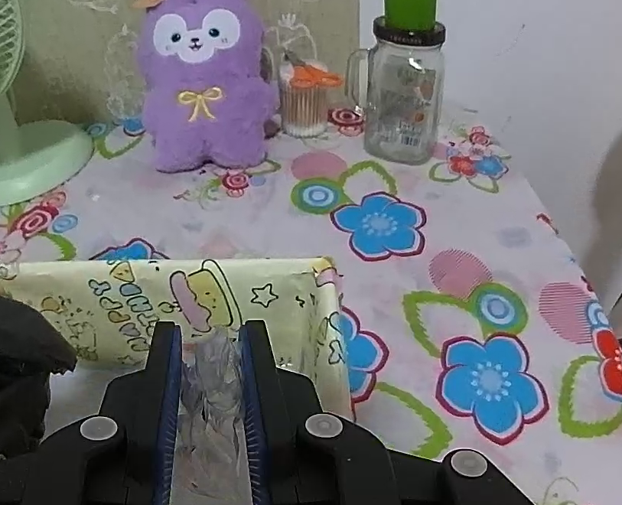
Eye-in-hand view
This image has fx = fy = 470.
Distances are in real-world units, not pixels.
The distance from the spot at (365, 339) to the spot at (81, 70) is 477 mm.
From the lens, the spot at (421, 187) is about 451 mm away.
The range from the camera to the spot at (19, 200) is 424 mm.
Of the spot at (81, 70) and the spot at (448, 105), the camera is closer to the spot at (81, 70).
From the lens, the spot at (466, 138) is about 525 mm away.
